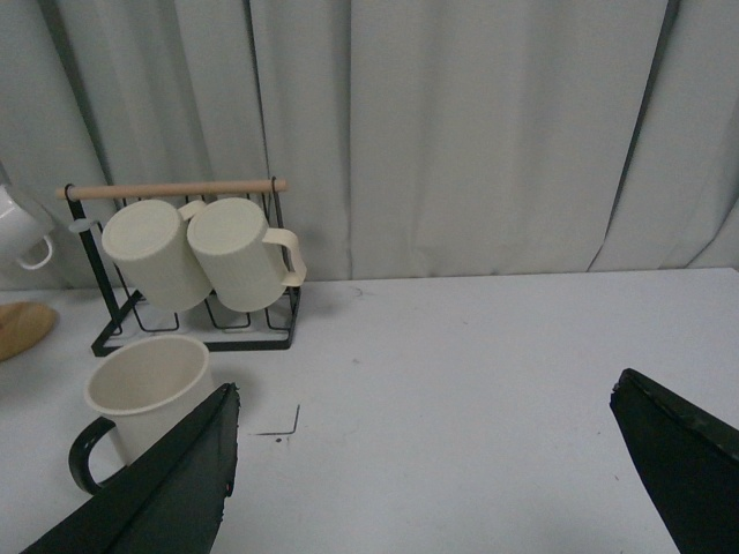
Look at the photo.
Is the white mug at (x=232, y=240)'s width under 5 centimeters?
No
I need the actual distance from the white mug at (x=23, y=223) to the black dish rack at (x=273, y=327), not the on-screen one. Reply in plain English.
Best guess: 28.6 centimeters.
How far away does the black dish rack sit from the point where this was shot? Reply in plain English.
Roughly 54.5 centimeters from the viewpoint.
